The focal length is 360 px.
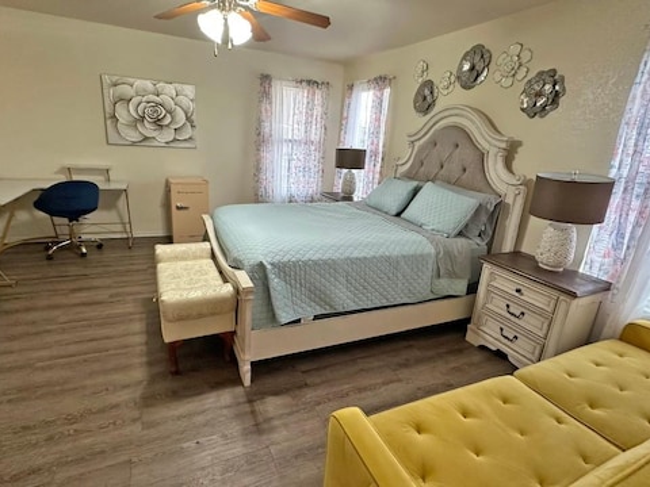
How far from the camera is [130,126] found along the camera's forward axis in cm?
403

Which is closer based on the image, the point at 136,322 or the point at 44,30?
the point at 136,322

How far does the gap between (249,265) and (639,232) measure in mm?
2124

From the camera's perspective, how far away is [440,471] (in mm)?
1076

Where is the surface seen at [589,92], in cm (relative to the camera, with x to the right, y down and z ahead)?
(164, -94, 227)

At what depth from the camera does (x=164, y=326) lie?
76.6 inches

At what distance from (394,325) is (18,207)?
164 inches

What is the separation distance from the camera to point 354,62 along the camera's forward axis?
4651mm

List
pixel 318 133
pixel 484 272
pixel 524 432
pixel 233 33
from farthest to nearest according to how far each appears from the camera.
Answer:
pixel 318 133
pixel 484 272
pixel 233 33
pixel 524 432

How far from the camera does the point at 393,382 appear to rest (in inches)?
84.5

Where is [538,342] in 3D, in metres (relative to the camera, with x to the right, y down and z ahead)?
(1.28, 0.60, 2.18)

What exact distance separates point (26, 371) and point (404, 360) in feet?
7.43

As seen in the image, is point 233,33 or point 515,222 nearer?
point 233,33

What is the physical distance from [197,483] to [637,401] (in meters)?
1.80

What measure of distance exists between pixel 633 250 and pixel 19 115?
534 cm

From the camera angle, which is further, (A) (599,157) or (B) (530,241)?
(B) (530,241)

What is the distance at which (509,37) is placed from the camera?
2.72 metres

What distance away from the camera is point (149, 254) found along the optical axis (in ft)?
12.7

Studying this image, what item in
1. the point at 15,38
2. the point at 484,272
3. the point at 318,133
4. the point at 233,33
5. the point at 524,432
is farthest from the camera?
the point at 318,133

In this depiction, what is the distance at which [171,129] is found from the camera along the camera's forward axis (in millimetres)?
4192

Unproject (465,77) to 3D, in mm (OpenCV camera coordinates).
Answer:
(1194, -1422, 3094)

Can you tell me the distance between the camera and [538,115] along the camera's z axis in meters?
2.57

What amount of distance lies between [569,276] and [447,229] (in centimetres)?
83
